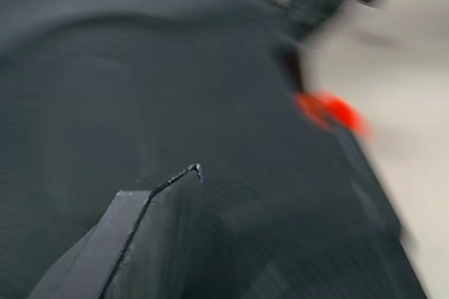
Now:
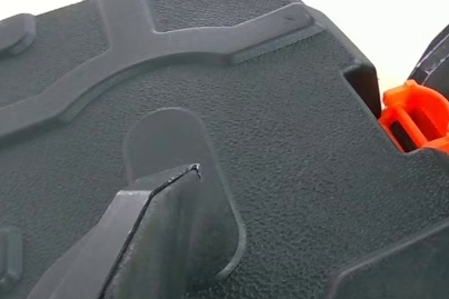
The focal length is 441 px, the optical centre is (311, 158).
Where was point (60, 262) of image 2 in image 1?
on the gripper
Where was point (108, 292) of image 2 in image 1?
on the gripper
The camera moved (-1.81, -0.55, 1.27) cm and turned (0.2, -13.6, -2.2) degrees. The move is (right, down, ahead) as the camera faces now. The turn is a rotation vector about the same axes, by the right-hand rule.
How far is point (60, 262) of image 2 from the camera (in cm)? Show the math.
Same point in image 1: it moves with the camera, so can't triangulate
Depth by eye ≈ 6.4 cm
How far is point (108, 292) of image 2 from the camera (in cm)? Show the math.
Same point in image 1: it moves with the camera, so can't triangulate
Depth by eye ≈ 5.9 cm
